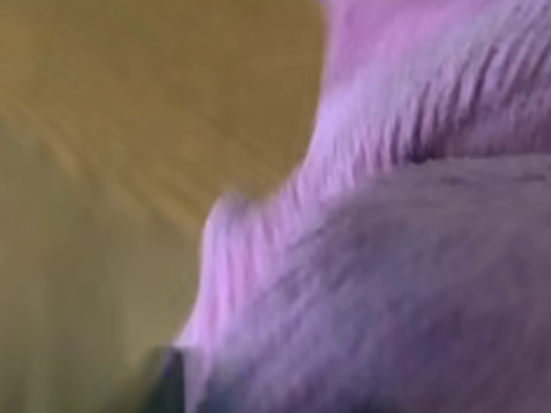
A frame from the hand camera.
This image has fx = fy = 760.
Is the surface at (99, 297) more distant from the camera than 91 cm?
No

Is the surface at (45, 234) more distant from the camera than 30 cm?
Yes

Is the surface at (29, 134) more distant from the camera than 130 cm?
No

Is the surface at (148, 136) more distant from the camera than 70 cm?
No

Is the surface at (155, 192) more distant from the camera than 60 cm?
No

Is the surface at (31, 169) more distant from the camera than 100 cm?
No

